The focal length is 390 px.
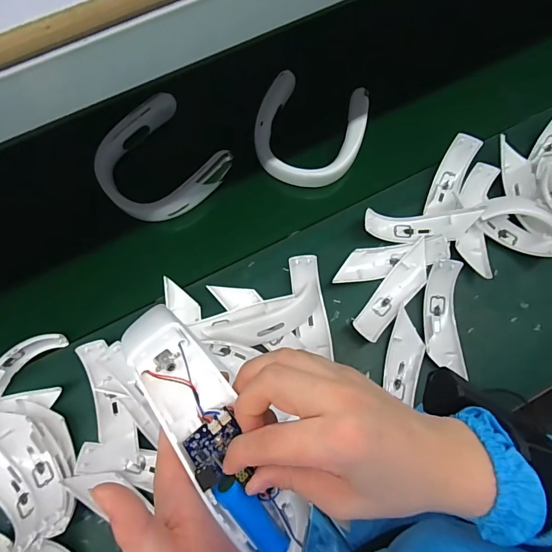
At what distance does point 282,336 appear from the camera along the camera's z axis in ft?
1.915

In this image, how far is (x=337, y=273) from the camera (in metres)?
0.613

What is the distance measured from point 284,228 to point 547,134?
494 millimetres

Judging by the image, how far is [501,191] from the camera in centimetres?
65.9

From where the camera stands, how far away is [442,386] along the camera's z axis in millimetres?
286

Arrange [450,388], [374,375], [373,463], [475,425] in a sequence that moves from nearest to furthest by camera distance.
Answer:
[373,463] < [475,425] < [450,388] < [374,375]

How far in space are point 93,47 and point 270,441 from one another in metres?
0.238

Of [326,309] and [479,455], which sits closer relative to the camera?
[479,455]

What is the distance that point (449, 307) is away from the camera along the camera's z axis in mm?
607

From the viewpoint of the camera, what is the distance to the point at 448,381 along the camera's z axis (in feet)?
0.930

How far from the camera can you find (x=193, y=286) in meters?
0.617

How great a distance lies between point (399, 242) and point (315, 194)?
0.192 m

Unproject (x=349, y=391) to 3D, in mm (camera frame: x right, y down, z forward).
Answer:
(39, 61, 206)

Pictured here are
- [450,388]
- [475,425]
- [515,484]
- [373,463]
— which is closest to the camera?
[373,463]

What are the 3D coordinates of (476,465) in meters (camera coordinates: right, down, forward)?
(0.110, 0.104, 0.215)

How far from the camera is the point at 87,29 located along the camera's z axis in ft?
0.693

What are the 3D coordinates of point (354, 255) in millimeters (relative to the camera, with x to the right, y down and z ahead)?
(126, -33, 628)

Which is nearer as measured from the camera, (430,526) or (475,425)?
(475,425)

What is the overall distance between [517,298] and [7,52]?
68.8cm

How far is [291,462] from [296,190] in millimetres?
607

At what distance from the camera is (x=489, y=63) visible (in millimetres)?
769

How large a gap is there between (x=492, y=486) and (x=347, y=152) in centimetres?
55.7

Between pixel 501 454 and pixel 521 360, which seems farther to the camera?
pixel 521 360
